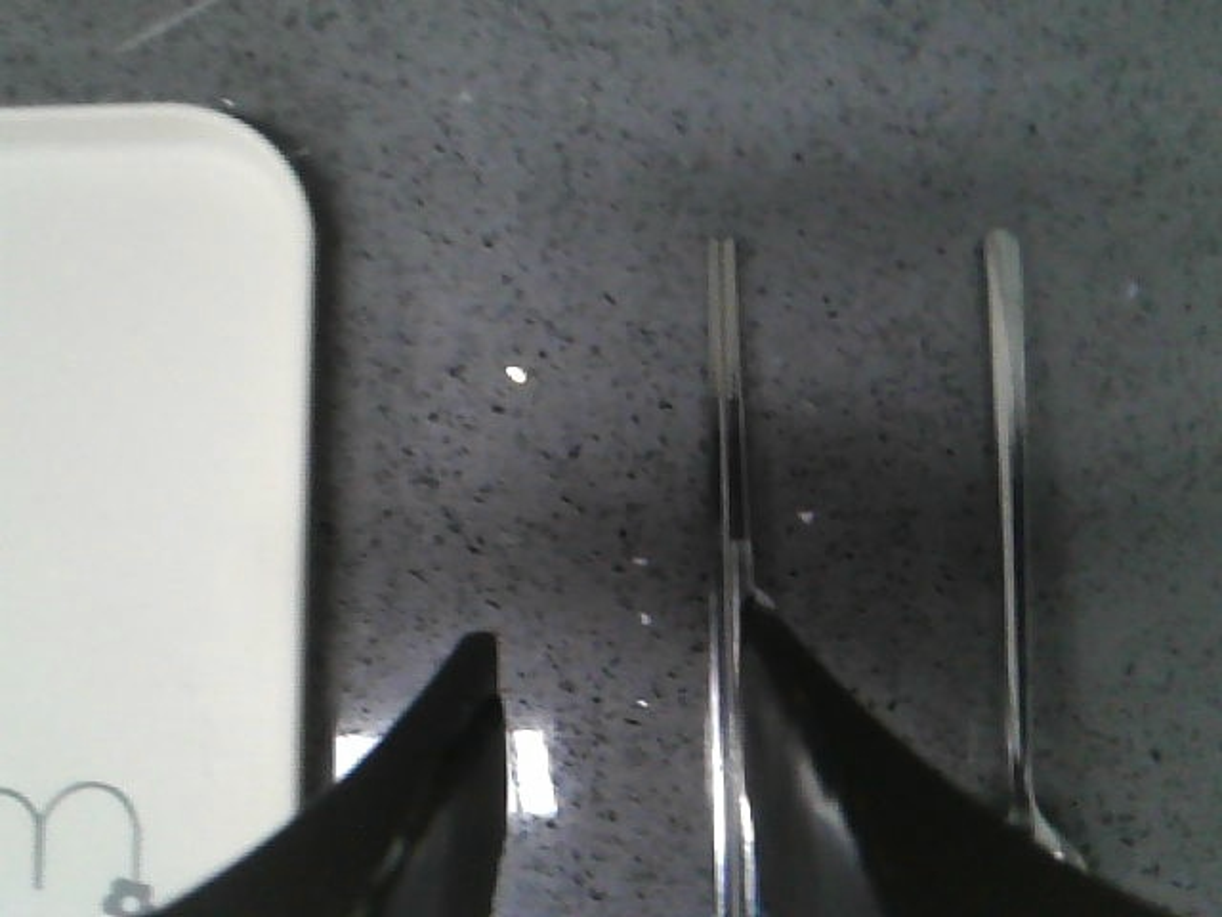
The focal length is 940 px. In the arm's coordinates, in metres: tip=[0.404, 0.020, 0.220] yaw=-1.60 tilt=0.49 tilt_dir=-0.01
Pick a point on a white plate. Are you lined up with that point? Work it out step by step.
White plate: at (159, 237)
Where the gripper would land: (630, 628)
Offset right in the picture ≈ -0.112 m
Offset up in the picture ≈ 0.096 m
Picture right, in the arm's axes = (cos(yaw), sin(yaw)) = (cos(-1.60), sin(-1.60)) = (-0.029, -1.000)
Picture up, in the arm's axes = (-sin(yaw), cos(yaw)) = (1.000, -0.029)
Move = offset right * picture right + offset up * picture up = -0.112 * (-0.029, -1.000) + 0.096 * (1.000, -0.029) = (0.099, 0.109) m
New position = tip + move = (0.404, 0.020) + (0.099, 0.109) = (0.503, 0.129) m
Length of the move = sqrt(0.099^2 + 0.109^2) = 0.147 m
Lined up (within 0.02 m)? 0.147 >= 0.02, so no
